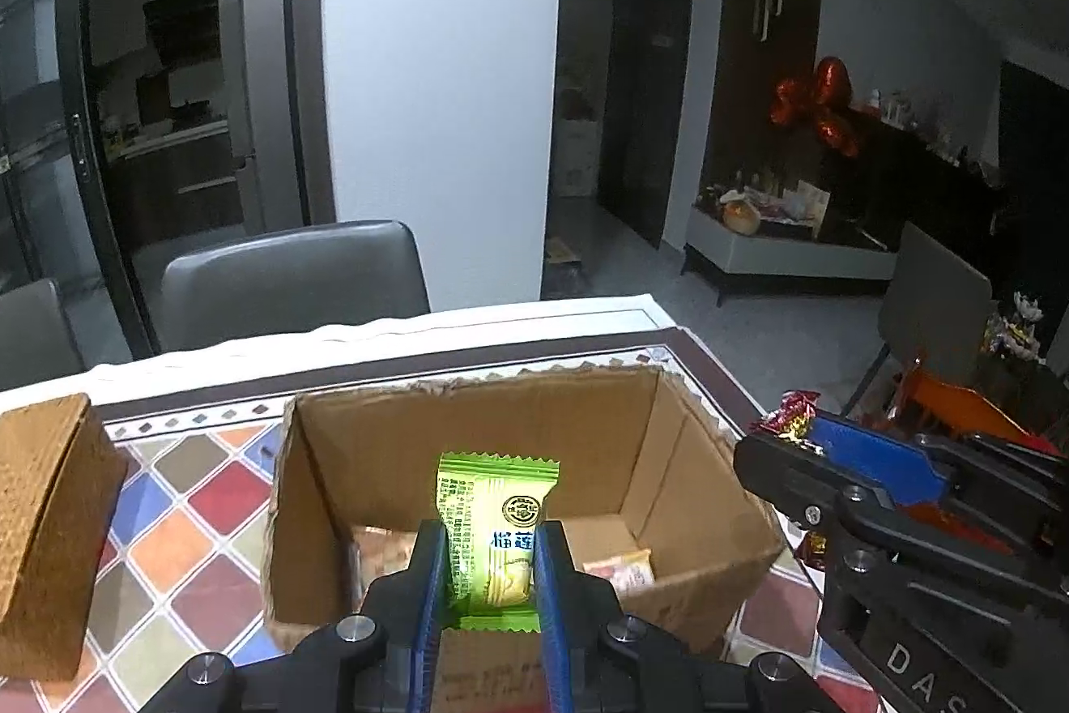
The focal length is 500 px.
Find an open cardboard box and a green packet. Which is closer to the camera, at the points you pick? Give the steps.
Open cardboard box: at (691, 475), depth ~ 28.4 cm
Green packet: at (494, 535), depth ~ 11.6 cm
Comparison: 11.6 < 28.4
Closer to the camera: green packet
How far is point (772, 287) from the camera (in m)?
2.340
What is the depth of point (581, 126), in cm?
304.8
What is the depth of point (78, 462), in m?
0.326
